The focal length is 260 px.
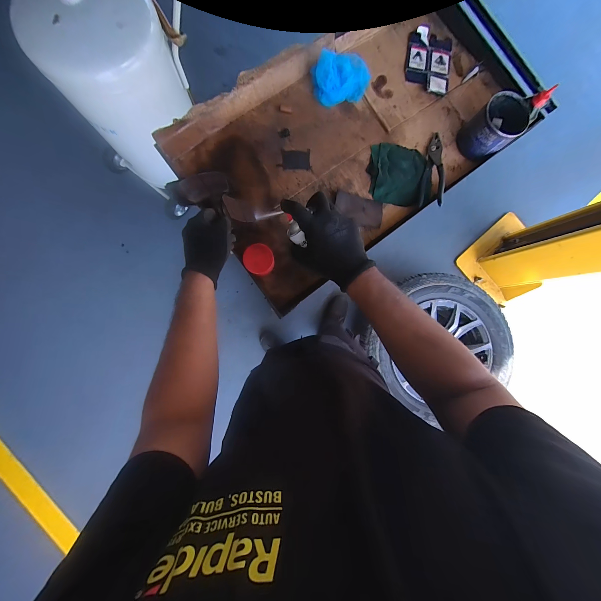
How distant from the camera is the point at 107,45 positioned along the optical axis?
0.71 m

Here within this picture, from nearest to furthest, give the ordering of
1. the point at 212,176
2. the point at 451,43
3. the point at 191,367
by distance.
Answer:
the point at 191,367 → the point at 212,176 → the point at 451,43

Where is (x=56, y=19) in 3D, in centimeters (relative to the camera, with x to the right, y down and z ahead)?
(-62.3, -71.9, 65.7)

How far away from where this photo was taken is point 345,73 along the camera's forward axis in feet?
1.93

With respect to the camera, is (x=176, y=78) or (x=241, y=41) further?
(x=241, y=41)

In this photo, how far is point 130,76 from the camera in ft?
2.48

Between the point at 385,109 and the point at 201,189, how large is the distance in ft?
1.61

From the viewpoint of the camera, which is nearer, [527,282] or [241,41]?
[527,282]

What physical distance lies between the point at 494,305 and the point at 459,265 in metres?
0.36

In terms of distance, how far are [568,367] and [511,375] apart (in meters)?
0.27

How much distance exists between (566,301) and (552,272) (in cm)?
31.0

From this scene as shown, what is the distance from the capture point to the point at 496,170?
1446 mm

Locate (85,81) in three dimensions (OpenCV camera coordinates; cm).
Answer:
(-64.8, -66.1, 77.4)

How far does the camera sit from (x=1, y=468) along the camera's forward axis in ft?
4.33

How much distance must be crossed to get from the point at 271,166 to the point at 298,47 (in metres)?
0.26

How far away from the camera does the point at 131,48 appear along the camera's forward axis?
0.72 meters

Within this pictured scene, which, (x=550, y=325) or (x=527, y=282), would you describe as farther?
(x=527, y=282)

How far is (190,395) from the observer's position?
0.34m

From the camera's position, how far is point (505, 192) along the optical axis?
1.50m

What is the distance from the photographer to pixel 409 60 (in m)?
0.64

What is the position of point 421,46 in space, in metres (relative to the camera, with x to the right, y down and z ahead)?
(0.308, -0.646, 0.653)

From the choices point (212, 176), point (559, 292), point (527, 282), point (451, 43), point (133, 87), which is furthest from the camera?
point (527, 282)

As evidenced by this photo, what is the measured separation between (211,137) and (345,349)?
1.933 feet
